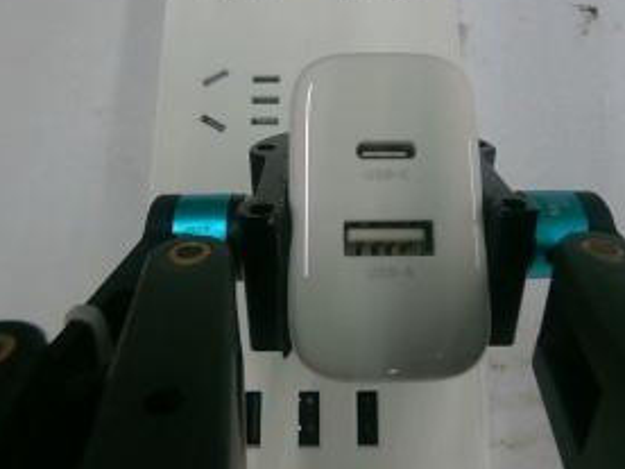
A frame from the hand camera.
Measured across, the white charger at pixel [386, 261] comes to 3.3 cm.
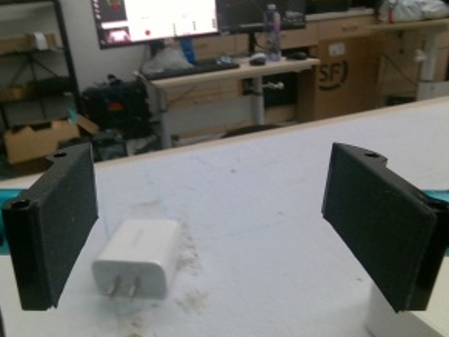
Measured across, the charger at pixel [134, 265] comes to 5.2 cm.
